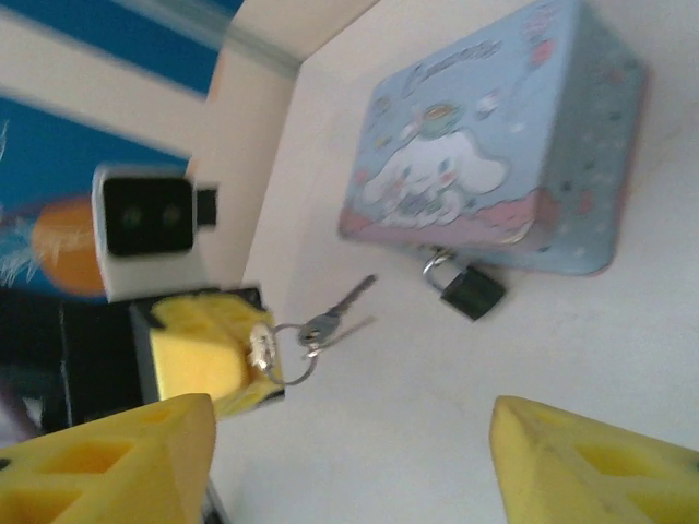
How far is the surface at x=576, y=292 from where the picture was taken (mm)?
239 millimeters

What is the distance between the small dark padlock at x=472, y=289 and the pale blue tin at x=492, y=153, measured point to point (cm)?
9.4 centimeters

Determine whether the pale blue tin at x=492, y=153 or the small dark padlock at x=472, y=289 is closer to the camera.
The pale blue tin

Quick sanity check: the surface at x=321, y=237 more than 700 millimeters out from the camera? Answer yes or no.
No

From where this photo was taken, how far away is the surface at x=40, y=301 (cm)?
24.4 centimeters

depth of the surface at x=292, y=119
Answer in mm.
739 millimeters

